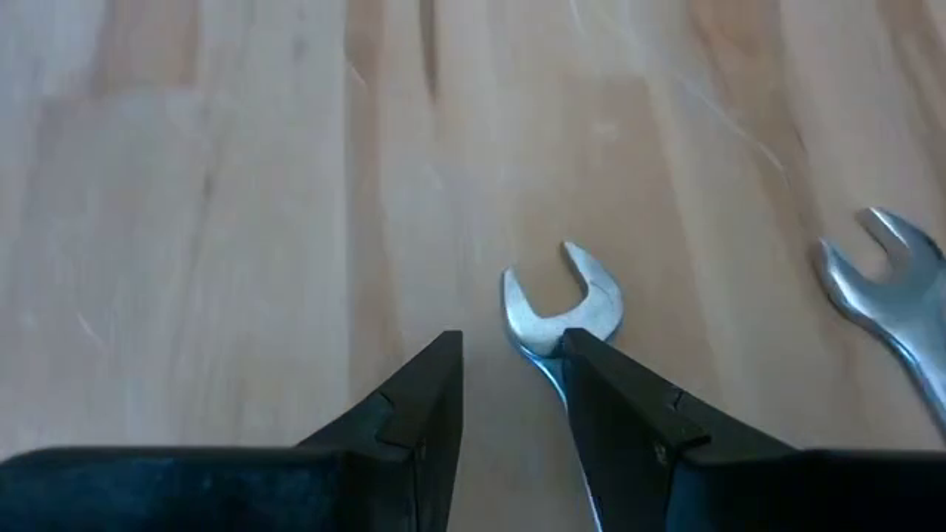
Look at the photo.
> Under 4 centimeters from my fingertips to the silver wrench at column 895, row 308? Return JSON.
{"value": false}
